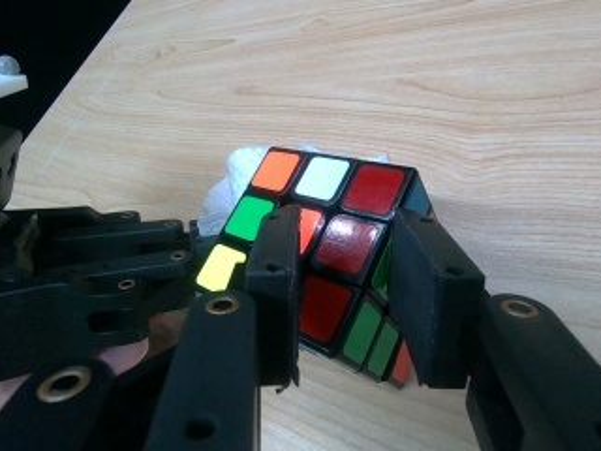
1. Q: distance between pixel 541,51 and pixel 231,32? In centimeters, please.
Straight line: 23.0 cm.
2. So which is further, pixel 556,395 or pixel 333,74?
Farther: pixel 333,74
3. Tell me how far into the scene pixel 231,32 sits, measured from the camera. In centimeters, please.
It's 32.4 cm away.
